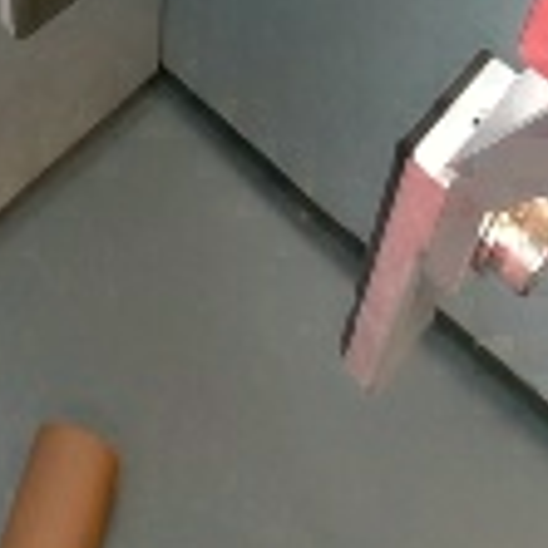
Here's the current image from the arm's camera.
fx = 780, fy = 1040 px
Tell me if the point at (249, 239) is beyond 20 cm from the camera. Answer yes or no. Yes.
Quick one: depth of the point at (185, 180)? Depth: 38.4 cm.
how far is the point at (441, 515) from the point at (185, 180) in real life It comes to 16.7 cm.
